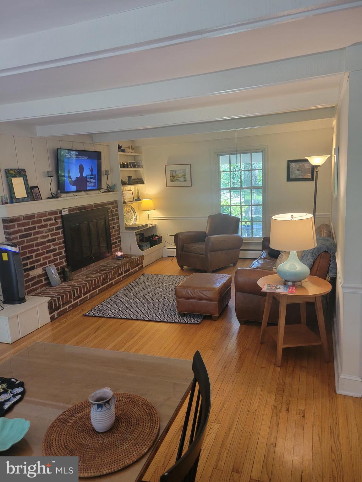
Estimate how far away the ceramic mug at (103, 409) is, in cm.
120.6
